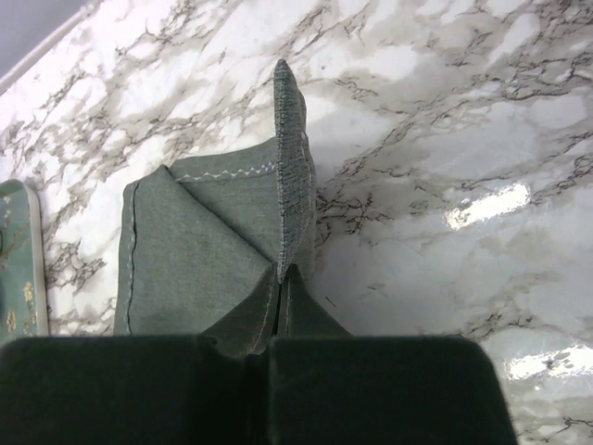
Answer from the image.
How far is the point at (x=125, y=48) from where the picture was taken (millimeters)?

Approximately 441 millimeters.

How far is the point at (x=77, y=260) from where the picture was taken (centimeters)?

Approximately 45.8 centimeters.

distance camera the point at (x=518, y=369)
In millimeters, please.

Approximately 246 millimeters.

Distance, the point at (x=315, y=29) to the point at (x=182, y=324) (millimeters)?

Approximately 310 millimeters.

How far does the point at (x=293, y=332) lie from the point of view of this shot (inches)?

Approximately 3.2 inches.

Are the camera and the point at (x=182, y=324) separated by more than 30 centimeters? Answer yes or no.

Yes.

